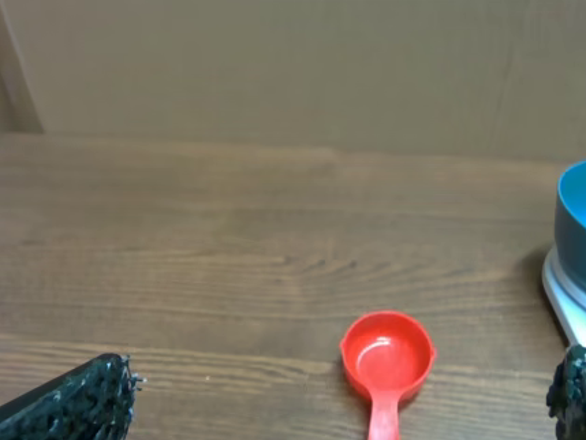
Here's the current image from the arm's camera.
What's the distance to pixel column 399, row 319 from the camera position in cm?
It's roughly 32.6 centimetres from the lens.
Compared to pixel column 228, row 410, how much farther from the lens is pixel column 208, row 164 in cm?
30.4 centimetres.
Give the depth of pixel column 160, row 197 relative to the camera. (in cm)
I'd estimate 54.8 centimetres.
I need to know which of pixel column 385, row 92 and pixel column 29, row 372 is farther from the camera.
Looks like pixel column 385, row 92.
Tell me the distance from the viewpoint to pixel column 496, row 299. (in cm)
38.0 centimetres or so.
